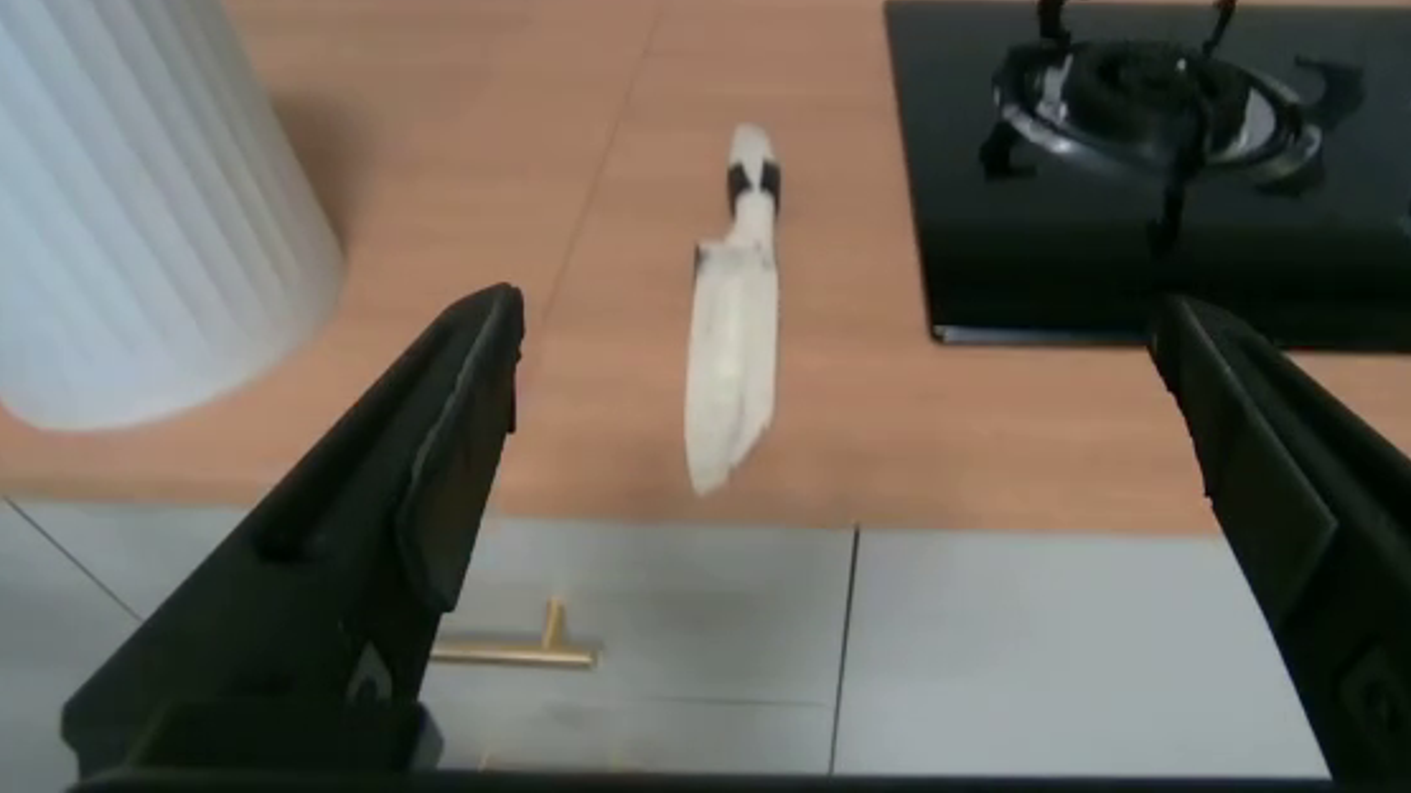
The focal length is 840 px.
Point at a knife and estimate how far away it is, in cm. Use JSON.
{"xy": [733, 313], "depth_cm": 37.1}
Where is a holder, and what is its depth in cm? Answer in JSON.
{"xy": [125, 158], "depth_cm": 31.0}
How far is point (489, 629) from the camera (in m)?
0.462
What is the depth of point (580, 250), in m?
0.420
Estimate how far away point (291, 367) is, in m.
0.367
